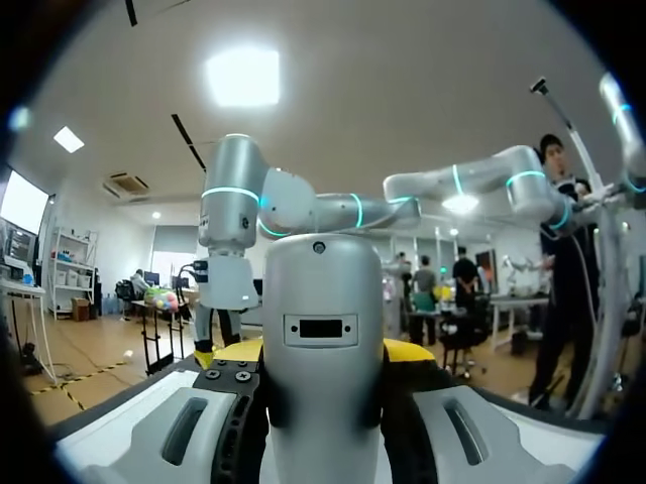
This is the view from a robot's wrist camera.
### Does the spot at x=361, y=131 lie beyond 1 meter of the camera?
Yes

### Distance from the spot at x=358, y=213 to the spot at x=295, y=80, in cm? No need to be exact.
Approx. 174 centimeters

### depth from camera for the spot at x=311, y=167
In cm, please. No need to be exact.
Approx. 291 centimeters

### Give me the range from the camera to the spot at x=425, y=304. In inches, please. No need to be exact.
Approx. 86 inches

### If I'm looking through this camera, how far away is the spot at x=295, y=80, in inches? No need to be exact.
Approx. 57 inches

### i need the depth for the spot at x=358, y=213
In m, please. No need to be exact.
Approx. 0.49 meters

